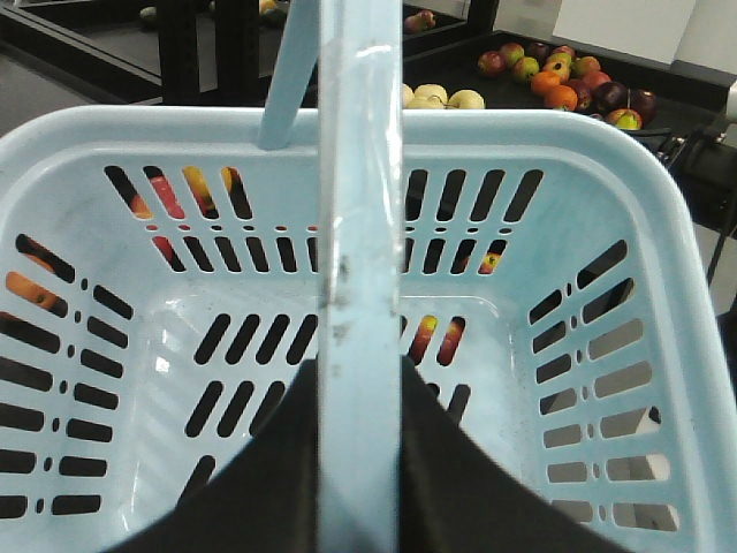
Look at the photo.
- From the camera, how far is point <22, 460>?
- It's roughly 23.6 cm from the lens.
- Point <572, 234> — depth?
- It's 26.7 cm away.
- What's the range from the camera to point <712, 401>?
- That's 18.5 cm.
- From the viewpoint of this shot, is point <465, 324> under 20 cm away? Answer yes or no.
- No.
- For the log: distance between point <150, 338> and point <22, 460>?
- Estimated: 10.0 cm.
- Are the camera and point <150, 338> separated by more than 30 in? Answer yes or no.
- No.
